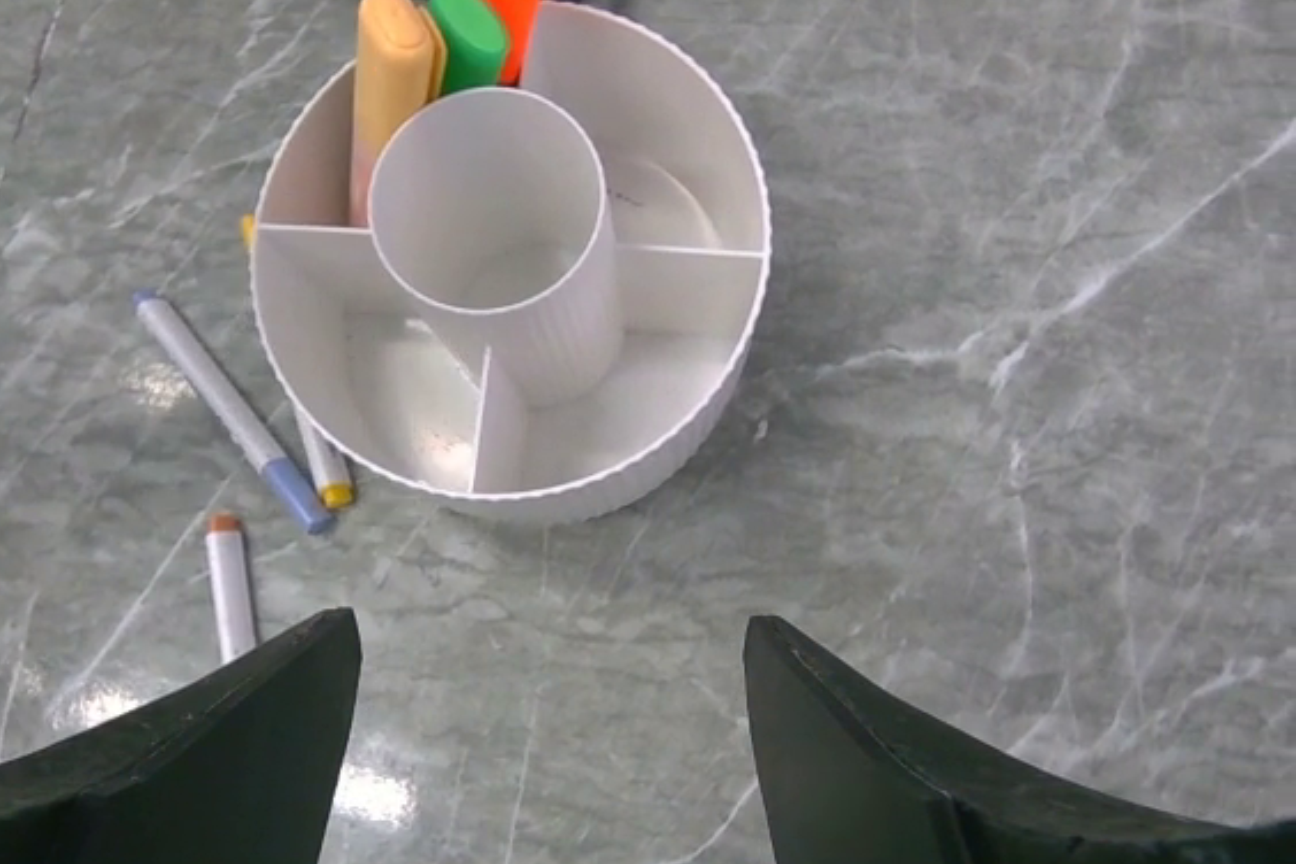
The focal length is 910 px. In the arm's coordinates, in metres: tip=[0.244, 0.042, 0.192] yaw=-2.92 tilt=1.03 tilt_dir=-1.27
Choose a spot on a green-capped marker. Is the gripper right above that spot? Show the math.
Green-capped marker: at (476, 37)
Spot straight below the gripper: (630, 646)
Offset right in the picture ≈ -0.029 m
Offset up in the picture ≈ 0.153 m
Picture right, in the arm's axes = (cos(yaw), sin(yaw)) = (cos(-2.92), sin(-2.92)) = (-0.976, -0.220)
Picture up, in the arm's axes = (-sin(yaw), cos(yaw)) = (0.220, -0.976)
Move = offset right × picture right + offset up × picture up = -0.029 × (-0.976, -0.220) + 0.153 × (0.220, -0.976) = (0.062, -0.143) m
Goal = tip + move = (0.244, 0.042) + (0.062, -0.143) = (0.306, -0.101) m
Length of the move = √(0.062² + (-0.143)²) = 0.156 m
Lined up (within 0.02 m)? 0.156 ≥ 0.02, so no
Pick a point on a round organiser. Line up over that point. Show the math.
Round organiser: at (430, 412)
Spot straight below the gripper: (630, 646)
Offset right in the picture ≈ -0.065 m
Offset up in the picture ≈ 0.079 m
Picture right, in the arm's axes = (cos(yaw), sin(yaw)) = (cos(-2.92), sin(-2.92)) = (-0.976, -0.220)
Picture up, in the arm's axes = (-sin(yaw), cos(yaw)) = (0.220, -0.976)
Move = offset right × picture right + offset up × picture up = -0.065 × (-0.976, -0.220) + 0.079 × (0.220, -0.976) = (0.081, -0.063) m
Goal = tip + move = (0.244, 0.042) + (0.081, -0.063) = (0.325, -0.021) m
Length of the move = √(0.081² + (-0.063)²) = 0.103 m
Lined up before the move (within 0.02 m)? 0.103 ≥ 0.02, so no
